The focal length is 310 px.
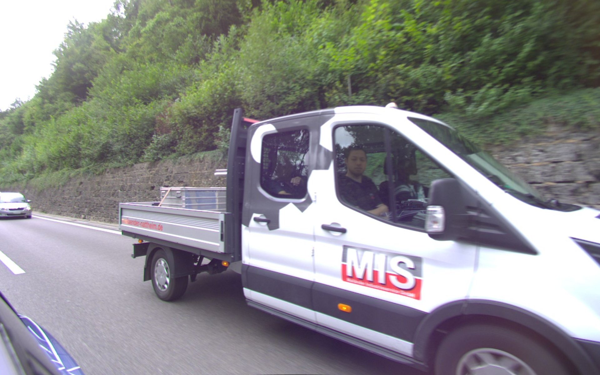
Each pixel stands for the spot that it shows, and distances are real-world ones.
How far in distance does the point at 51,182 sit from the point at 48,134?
15.9m

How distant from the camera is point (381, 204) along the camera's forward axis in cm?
261

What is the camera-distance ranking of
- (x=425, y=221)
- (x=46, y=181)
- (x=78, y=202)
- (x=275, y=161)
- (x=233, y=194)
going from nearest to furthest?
(x=425, y=221) → (x=275, y=161) → (x=233, y=194) → (x=78, y=202) → (x=46, y=181)

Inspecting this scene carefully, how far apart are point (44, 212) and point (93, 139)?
9.32m

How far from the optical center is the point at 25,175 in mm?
34652

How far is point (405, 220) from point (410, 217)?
0.09 meters

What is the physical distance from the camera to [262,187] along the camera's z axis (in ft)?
10.2

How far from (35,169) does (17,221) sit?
1356 cm

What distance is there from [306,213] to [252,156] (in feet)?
4.23

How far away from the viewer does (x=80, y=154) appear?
65.4ft

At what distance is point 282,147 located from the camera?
2.95m

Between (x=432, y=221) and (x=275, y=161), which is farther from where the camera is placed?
(x=275, y=161)

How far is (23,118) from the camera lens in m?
60.8

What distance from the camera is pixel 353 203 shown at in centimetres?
252

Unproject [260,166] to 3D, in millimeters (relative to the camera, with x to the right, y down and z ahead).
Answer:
(-336, -193, 3043)

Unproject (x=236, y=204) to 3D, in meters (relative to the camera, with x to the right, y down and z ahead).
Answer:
(-0.60, 0.18, 3.18)

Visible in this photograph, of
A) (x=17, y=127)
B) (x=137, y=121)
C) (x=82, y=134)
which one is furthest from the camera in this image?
(x=17, y=127)

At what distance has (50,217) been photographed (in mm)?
21423

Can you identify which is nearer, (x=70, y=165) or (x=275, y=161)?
(x=275, y=161)

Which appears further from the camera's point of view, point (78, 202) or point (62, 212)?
point (62, 212)

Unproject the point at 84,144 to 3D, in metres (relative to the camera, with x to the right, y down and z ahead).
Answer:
(-14.11, -2.70, 20.84)

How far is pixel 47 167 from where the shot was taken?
1088 inches

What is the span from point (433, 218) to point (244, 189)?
1.95 m
